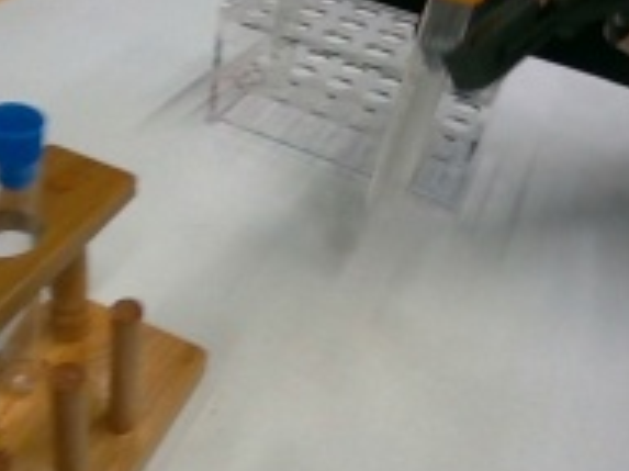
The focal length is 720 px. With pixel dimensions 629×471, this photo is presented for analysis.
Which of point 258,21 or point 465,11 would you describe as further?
point 258,21

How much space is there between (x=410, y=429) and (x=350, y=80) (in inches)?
7.24

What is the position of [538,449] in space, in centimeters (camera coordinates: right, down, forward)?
(8.6, 8.3, 28.6)

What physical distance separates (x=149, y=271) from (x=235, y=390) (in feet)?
0.246

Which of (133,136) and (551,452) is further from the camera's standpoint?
(133,136)

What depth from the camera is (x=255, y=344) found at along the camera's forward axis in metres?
0.300

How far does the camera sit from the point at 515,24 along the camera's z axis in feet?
0.871

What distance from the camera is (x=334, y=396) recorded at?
28.7 centimetres

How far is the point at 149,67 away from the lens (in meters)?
0.464

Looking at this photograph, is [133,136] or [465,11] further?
[133,136]

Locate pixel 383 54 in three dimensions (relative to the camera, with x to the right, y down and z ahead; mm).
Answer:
(36, -96, 381)

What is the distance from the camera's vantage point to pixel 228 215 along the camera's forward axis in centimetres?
36.2

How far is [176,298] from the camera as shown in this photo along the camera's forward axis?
31.1 cm

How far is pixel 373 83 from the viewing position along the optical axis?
0.373m

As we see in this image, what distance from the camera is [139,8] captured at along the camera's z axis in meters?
0.532

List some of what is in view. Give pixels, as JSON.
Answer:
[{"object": "clear rack", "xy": [337, 87]}]

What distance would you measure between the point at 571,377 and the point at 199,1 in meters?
0.397

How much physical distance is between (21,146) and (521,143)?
1.181 feet
